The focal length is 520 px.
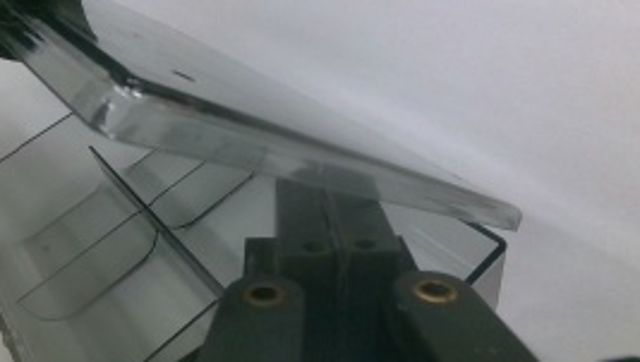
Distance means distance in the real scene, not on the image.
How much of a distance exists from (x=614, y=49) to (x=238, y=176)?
7.18 inches

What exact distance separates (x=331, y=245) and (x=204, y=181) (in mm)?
173

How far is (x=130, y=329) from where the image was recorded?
19.6 centimetres

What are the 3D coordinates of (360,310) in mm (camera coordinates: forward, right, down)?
(79, 6, 19)

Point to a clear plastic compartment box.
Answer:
(41, 250)

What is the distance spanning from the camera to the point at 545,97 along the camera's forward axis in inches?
9.41

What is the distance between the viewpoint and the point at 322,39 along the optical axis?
1.006 feet

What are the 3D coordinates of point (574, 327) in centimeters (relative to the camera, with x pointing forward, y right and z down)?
(17.0, 7.9, 4.6)

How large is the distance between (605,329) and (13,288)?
0.216 metres

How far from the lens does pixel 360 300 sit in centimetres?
7.9

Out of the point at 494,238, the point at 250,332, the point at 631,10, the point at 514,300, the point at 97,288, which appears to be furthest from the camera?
the point at 631,10

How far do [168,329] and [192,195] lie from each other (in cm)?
6.7

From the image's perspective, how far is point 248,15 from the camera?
0.345 m

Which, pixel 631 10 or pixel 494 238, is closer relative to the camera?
pixel 494 238

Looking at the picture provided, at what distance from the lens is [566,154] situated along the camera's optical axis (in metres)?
0.216

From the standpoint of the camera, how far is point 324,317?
7.9 cm

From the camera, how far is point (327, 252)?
0.258ft

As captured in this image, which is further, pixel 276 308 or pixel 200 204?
pixel 200 204
